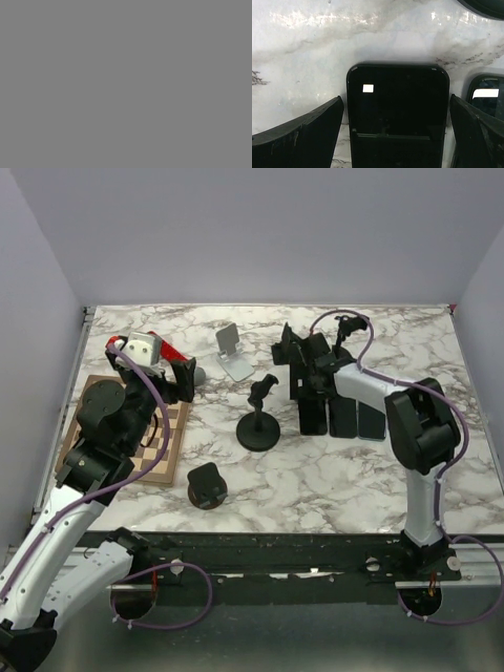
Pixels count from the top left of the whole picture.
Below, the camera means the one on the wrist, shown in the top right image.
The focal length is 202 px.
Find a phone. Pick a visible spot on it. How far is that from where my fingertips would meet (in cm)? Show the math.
Where the fingertips would meet: at (396, 102), depth: about 14.9 cm
Phone: at (398, 90), depth: about 14.2 cm
Forward = object depth - fingertip depth = 14.2 - 14.9 = -0.7 cm
Right of the fingertips: about 0.2 cm
Down from the fingertips: about -0.9 cm
Distance = sqrt(forward^2 + right^2 + down^2) = sqrt((-0.7)^2 + 0.2^2 + (-0.9)^2) = 1.2 cm
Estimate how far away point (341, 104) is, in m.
0.149
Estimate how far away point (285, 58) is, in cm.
14.6
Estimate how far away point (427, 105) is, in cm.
14.5
